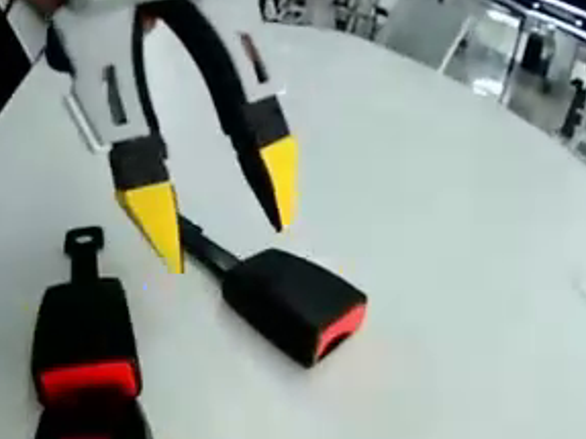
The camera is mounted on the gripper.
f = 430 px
Find the depth of the point at (70, 27). Use a full sentence.
Answer:
Seen from the camera, the point at (70, 27) lies at a depth of 14.6 centimetres.
How far off is the point at (380, 60) from whoever took this picture? Use a full sentence.
Answer:
The photo places the point at (380, 60) at a depth of 120.1 centimetres.
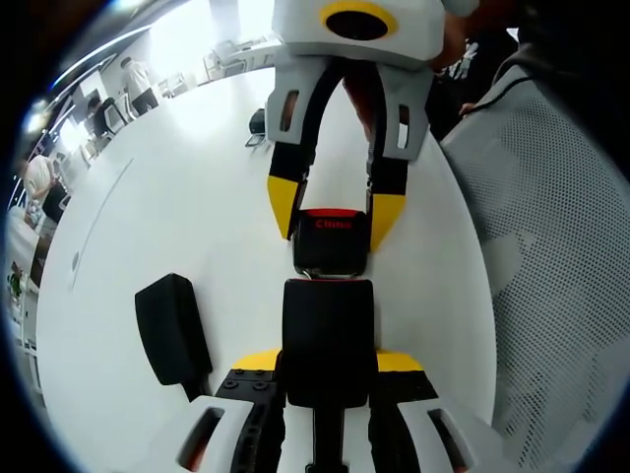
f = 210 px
Find the depth of the point at (293, 324). Use a full sentence.
Answer:
Seen from the camera, the point at (293, 324) lies at a depth of 10.1 centimetres.
How far off is the point at (479, 292) from whoever took this picture? Use a full sentence.
Answer:
The photo places the point at (479, 292) at a depth of 13.2 centimetres.
